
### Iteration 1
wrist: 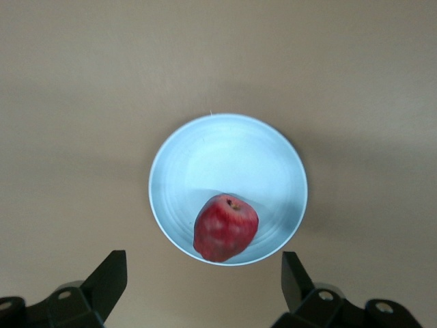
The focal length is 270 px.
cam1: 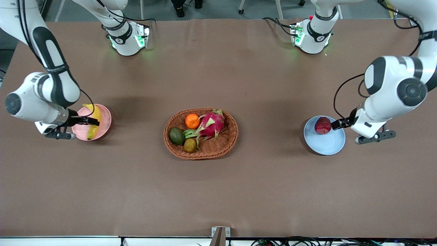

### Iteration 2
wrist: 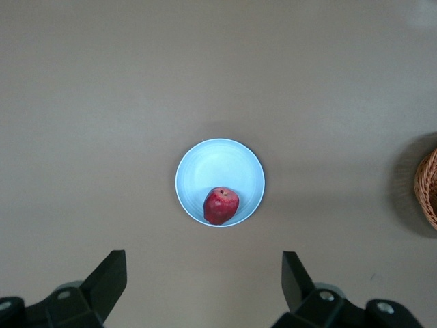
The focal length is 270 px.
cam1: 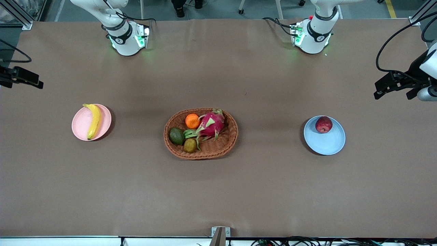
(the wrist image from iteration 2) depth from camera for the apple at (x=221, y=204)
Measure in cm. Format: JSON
{"estimate_cm": 55.9}
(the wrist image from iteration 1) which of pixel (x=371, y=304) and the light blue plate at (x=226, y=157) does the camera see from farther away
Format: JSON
{"estimate": "light blue plate at (x=226, y=157)"}
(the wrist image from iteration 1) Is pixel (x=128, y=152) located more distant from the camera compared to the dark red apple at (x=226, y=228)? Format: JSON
{"estimate": true}
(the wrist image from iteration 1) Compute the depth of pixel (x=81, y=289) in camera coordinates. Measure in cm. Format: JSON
{"estimate_cm": 11.5}
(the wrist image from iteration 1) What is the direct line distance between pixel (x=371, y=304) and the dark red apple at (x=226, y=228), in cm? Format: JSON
{"estimate_cm": 21.8}
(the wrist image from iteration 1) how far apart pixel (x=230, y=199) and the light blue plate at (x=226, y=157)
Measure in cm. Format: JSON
{"estimate_cm": 5.4}
